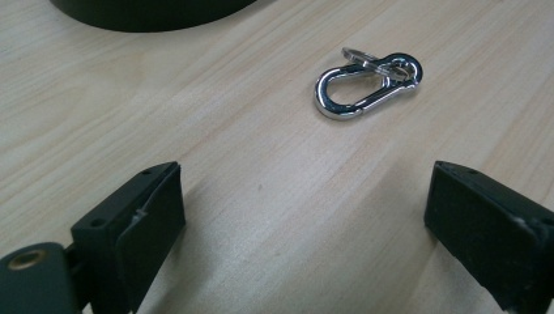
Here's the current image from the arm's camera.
**Checking: how far is the surface at (229,226) from the clip at (365,83)?**
~9 centimeters.

**As seen in the photo, which lies farther from the camera: the clip at (365,83) or the surface at (319,182)?**
The clip at (365,83).

**Quick one: depth of the surface at (48,46)?**
~14 centimeters.

**Work out how far the surface at (324,56) is from the camera's viewpoint.**
~14 centimeters.

**Which has the lower depth value, the surface at (229,226) or the surface at (293,47)?**
The surface at (229,226).

